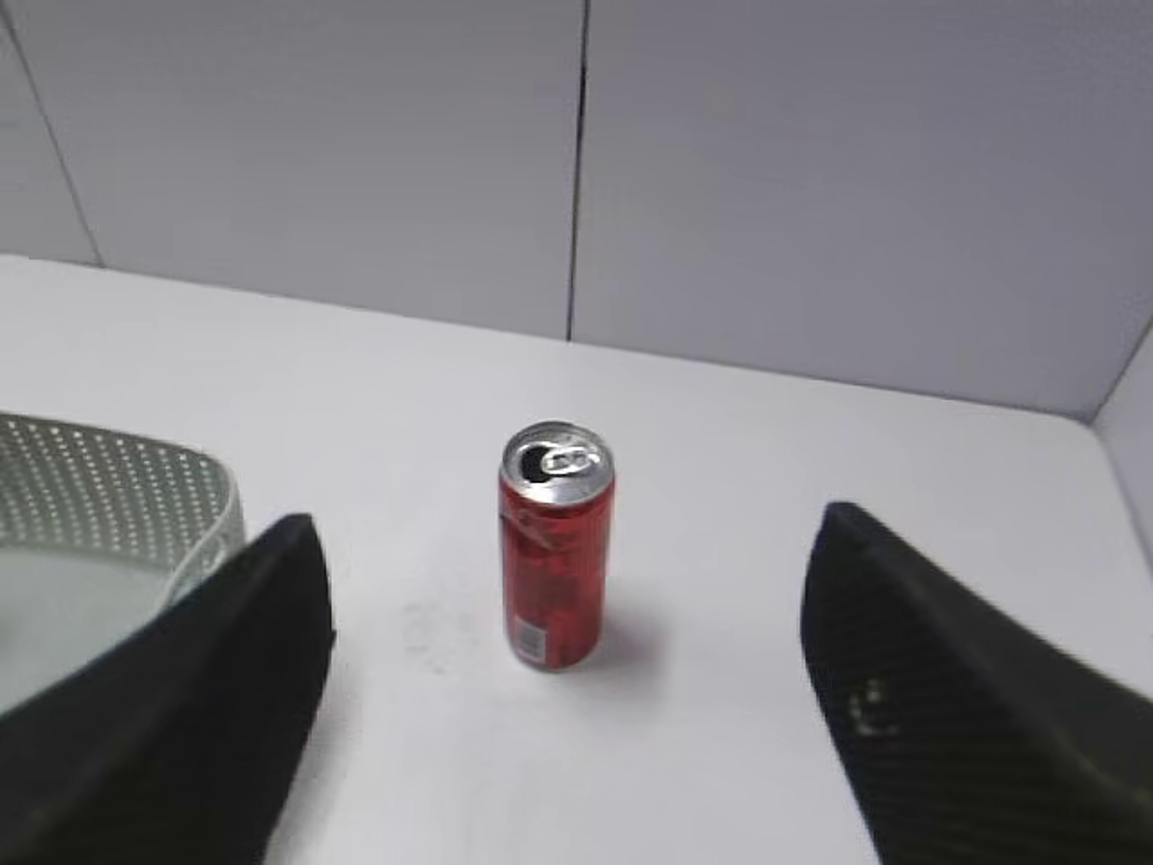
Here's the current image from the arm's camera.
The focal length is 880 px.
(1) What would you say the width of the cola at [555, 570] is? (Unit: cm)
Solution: approx. 5 cm
